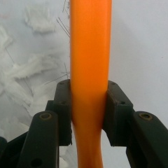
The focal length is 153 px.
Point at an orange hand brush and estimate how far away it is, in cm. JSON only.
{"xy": [90, 52], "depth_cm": 8.3}
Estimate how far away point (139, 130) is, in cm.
6.3
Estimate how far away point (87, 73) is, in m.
0.09
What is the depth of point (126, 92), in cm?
21.9
